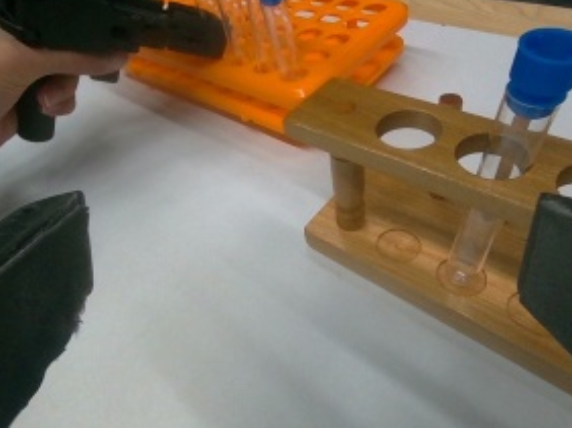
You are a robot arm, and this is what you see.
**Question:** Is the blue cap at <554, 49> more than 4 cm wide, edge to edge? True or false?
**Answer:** False

